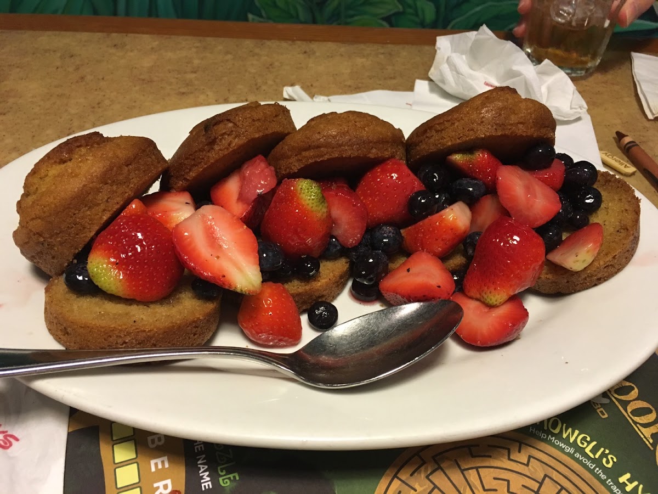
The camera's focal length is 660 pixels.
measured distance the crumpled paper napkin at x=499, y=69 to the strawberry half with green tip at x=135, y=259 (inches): 11.8
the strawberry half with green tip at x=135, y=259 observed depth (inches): 10.1
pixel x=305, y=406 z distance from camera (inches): 9.3
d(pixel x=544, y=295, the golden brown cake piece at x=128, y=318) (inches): 7.2
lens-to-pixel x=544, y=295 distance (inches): 11.9
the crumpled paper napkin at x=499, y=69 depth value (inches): 17.7
